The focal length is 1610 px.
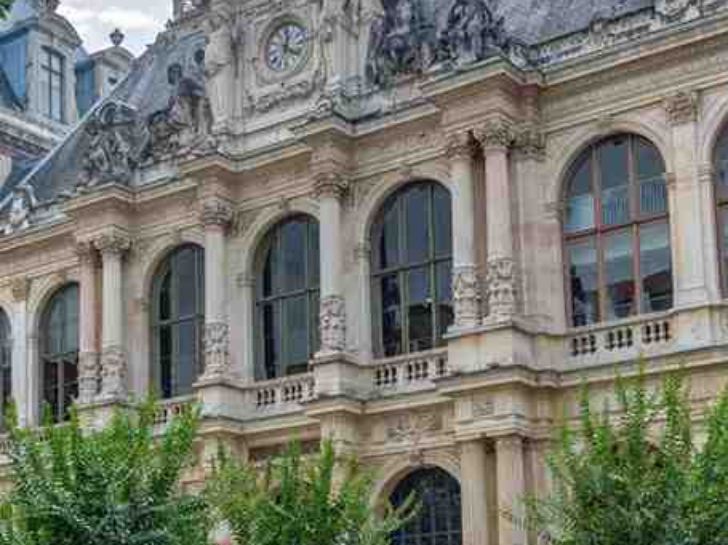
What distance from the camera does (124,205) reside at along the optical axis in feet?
128

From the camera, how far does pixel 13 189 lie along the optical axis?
1831 inches

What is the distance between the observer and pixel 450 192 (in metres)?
34.2

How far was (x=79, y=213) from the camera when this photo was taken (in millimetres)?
39602

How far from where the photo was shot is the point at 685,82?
3158 cm

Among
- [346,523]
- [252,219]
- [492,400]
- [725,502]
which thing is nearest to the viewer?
[725,502]

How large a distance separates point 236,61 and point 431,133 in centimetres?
600

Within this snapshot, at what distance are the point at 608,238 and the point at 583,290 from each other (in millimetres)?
1161

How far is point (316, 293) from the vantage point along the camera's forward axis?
1433 inches

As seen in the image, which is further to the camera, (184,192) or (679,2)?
(184,192)

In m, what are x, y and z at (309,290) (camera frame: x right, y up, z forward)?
(-1.24, -0.40, 36.49)

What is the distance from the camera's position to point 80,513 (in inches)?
636

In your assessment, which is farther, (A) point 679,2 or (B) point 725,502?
(A) point 679,2

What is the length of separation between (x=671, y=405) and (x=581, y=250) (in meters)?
16.0

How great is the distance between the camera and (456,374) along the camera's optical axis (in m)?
31.9

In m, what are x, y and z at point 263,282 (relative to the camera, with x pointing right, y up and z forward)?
(-2.36, -0.22, 37.52)

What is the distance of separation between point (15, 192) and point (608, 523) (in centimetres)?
3098

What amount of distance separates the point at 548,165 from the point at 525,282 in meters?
2.52

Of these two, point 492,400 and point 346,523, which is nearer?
point 346,523

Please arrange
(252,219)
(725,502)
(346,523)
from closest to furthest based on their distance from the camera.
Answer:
(725,502) → (346,523) → (252,219)

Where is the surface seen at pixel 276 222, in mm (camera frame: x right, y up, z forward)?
(-2045, 1146, 37193)

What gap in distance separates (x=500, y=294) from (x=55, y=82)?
24203mm

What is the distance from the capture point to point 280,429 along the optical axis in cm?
3513
